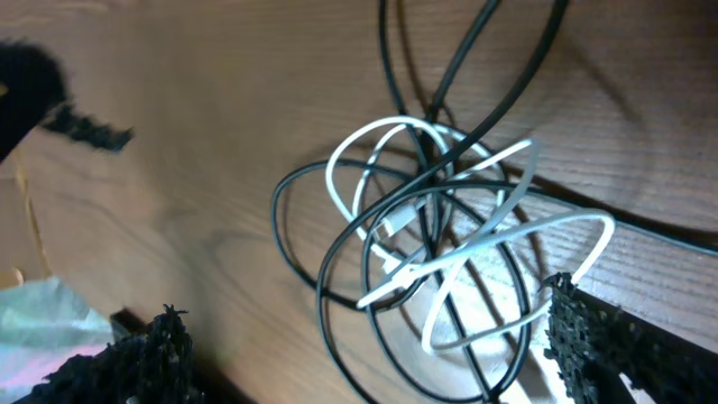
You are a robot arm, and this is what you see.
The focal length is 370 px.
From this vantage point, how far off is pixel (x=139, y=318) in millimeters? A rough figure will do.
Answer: Looks like 498 mm.
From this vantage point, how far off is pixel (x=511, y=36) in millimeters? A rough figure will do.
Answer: Looks like 158 mm.
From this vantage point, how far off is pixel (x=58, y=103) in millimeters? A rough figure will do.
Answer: Looks like 117 mm.
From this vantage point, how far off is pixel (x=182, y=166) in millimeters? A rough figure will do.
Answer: Looks like 341 mm.
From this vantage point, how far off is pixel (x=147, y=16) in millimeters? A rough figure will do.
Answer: Looks like 318 mm.
